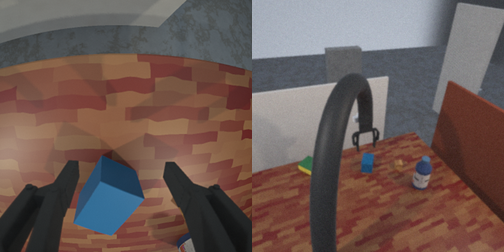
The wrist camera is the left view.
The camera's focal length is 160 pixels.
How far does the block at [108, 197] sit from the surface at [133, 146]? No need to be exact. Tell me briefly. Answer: Looks like 7 centimetres.
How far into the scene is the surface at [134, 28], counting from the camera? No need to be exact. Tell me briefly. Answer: Somewhere near 89 centimetres.
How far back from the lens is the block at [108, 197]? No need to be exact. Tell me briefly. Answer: Roughly 13 centimetres from the viewpoint.
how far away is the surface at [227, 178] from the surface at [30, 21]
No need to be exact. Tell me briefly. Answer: Best guess: 100 centimetres.
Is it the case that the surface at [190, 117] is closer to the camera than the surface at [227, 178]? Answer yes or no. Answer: yes
